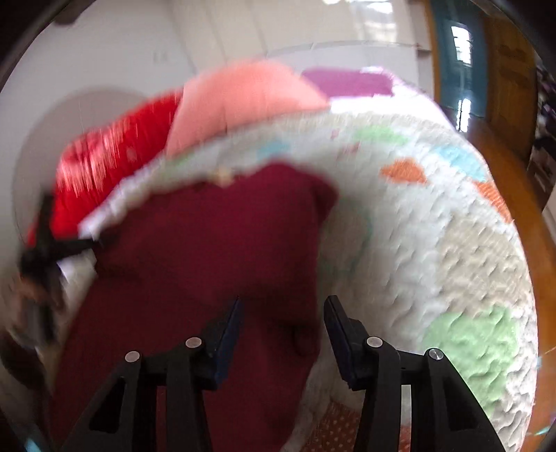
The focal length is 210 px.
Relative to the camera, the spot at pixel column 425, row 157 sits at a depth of 9 inches.
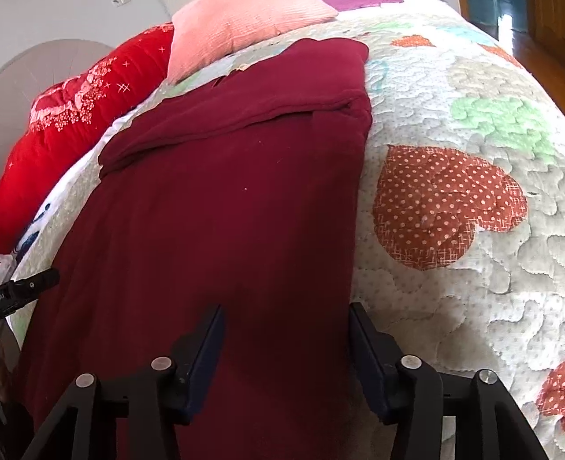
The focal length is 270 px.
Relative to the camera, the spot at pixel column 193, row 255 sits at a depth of 6 inches.
